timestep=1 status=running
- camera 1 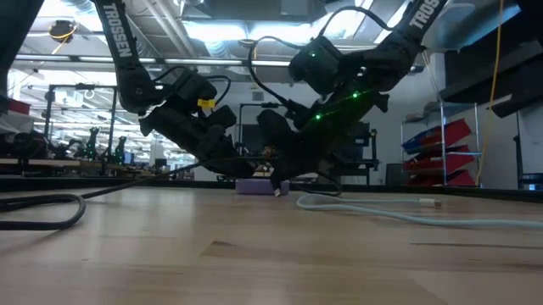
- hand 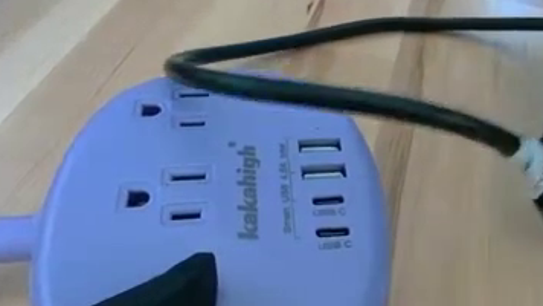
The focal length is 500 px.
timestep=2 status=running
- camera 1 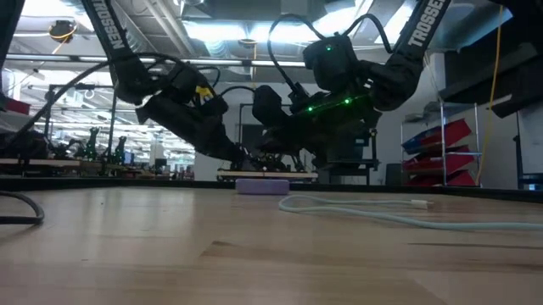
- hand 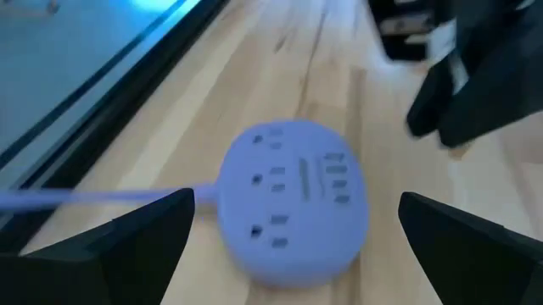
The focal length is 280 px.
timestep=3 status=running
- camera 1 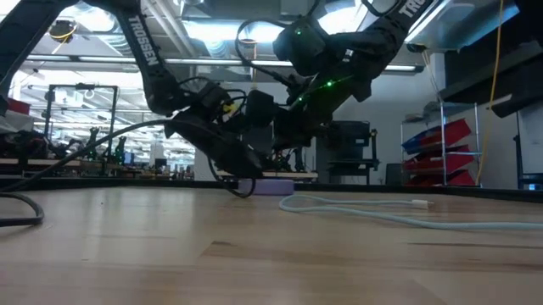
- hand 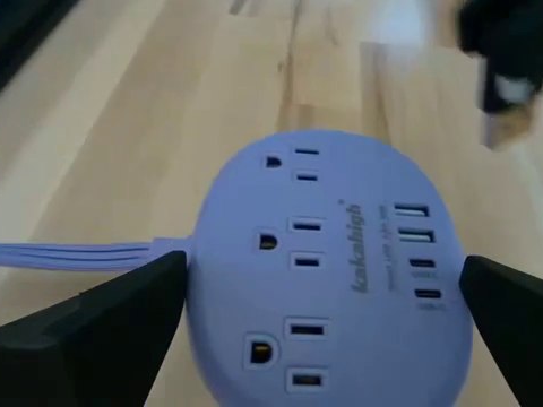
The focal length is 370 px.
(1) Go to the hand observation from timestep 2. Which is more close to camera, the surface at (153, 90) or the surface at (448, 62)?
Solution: The surface at (448, 62) is closest.
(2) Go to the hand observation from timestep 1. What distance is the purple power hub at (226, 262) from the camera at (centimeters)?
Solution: Roughly 11.8cm.
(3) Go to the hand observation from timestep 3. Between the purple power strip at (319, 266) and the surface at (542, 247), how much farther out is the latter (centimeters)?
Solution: Close to 4.3cm.
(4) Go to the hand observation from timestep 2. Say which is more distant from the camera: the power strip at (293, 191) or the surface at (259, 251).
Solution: My answer is the power strip at (293, 191).
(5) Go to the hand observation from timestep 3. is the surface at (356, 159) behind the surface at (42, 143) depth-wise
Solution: No.
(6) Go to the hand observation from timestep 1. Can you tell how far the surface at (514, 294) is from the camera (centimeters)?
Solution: Estimated at 13.8cm.
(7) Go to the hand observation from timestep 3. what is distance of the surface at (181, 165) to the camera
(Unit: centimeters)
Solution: It's roughly 17.7cm from the lens.
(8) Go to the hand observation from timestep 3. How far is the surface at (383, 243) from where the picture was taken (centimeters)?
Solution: I'd estimate 11.4cm.
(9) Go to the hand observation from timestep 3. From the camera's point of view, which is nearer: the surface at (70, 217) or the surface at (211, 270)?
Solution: The surface at (211, 270), it seems.
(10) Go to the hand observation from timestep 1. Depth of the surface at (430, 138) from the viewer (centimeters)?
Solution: Looks like 18.4cm.
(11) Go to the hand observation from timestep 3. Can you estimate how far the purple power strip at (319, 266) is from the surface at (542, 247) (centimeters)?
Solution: 11.4cm
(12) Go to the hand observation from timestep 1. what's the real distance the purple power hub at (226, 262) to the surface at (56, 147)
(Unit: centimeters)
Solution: Close to 9.8cm.
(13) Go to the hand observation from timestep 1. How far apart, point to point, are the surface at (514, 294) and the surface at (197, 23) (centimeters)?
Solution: They're about 17.7cm apart.
